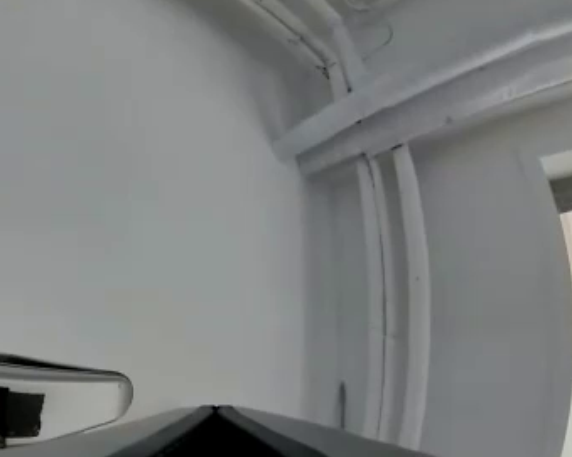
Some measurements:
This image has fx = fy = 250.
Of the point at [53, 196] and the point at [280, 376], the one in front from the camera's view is the point at [53, 196].
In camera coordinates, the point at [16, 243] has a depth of 449 mm.
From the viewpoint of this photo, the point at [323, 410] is 1221 mm away.
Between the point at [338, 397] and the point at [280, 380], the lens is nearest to the point at [280, 380].
